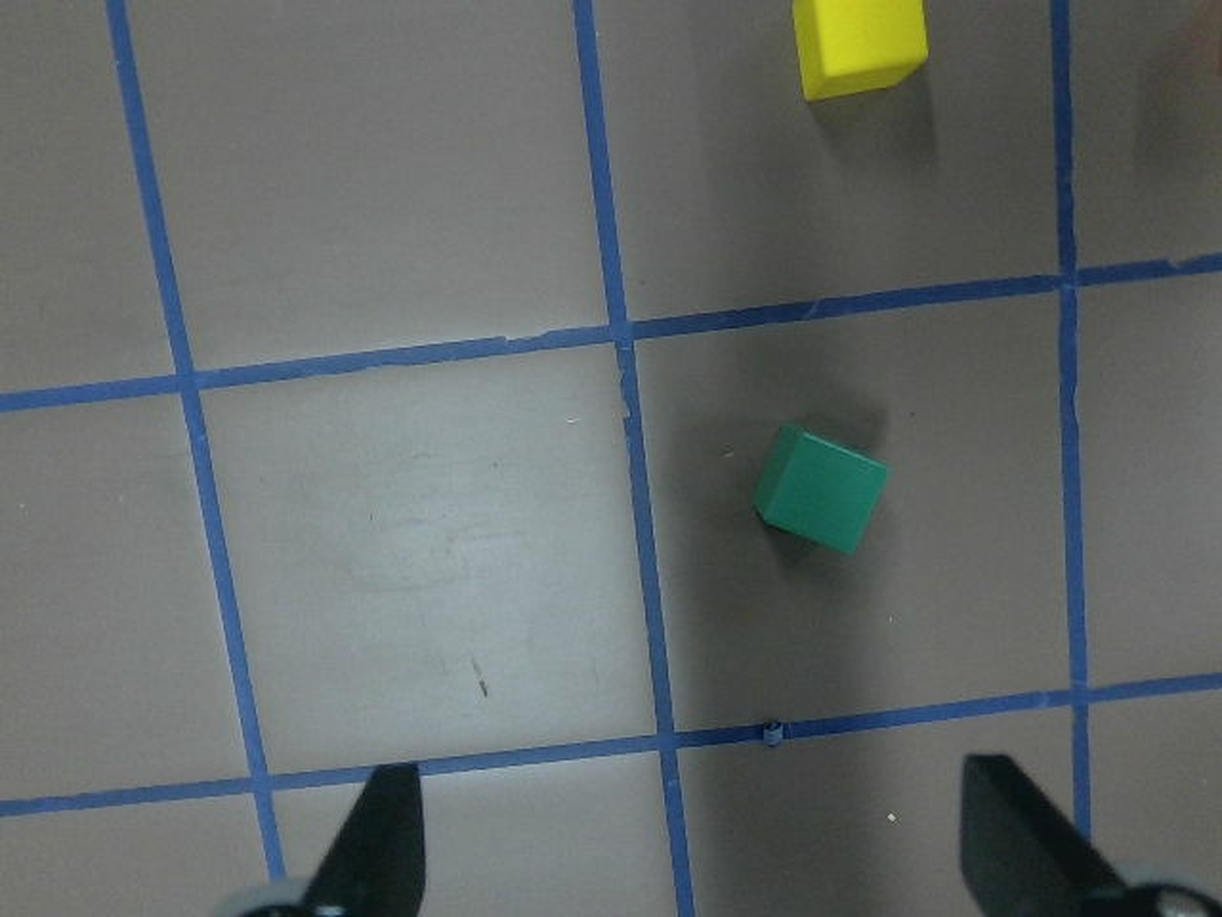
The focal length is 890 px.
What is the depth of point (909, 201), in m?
0.466
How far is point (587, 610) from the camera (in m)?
0.507
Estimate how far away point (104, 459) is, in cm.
48.9
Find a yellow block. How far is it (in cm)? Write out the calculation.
Location: (860, 46)
Opposite edges: (798, 51), (925, 34)
Apparent size = √((925 - 798)² + (51 - 34)²) = 128 px
Real size ≈ 6.0 cm
Distance from the camera = focal length · real size / apparent size = 890 · 6.0 / 128 = 41.7 cm
